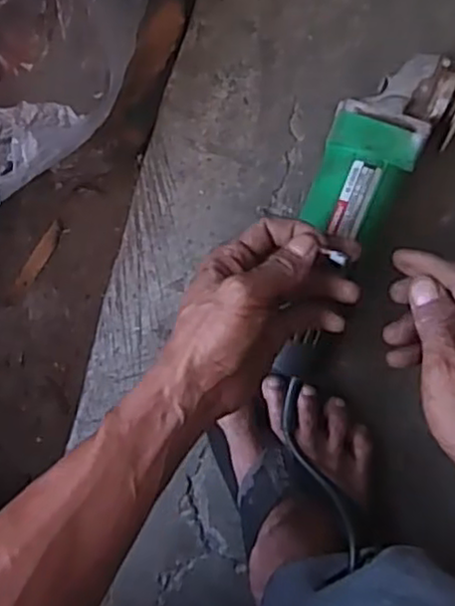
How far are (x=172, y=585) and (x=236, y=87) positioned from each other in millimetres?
420

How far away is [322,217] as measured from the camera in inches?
19.85

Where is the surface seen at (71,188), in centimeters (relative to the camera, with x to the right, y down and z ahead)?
(-16.1, -11.7, 66.5)

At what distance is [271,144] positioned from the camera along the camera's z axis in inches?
21.87

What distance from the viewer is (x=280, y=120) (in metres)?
0.553

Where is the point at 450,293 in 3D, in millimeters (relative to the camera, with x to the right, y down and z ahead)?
(128, -8, 428)

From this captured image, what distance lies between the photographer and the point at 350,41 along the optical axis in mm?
543

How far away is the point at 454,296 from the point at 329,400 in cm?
16.6

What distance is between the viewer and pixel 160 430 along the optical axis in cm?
40.1

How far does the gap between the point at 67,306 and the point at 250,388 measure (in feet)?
1.015

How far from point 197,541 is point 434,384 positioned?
0.913ft

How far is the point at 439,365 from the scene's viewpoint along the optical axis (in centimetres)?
40.7

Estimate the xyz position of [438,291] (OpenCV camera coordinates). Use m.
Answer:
(0.122, -0.009, 0.430)

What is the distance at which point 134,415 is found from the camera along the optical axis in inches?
15.75

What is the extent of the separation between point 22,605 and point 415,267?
0.296 m

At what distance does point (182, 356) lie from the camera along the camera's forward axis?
0.407m

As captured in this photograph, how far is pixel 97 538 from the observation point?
1.227 ft
